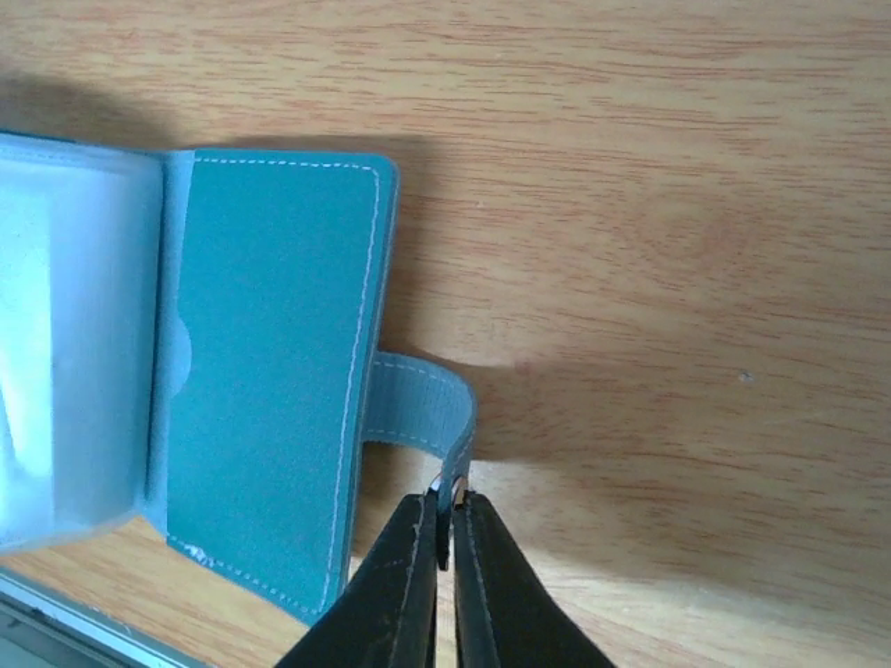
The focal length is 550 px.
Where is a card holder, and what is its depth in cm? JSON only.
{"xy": [242, 260], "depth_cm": 12.6}
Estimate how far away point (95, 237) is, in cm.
13.0
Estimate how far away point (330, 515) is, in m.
0.12
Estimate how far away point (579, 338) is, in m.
0.12
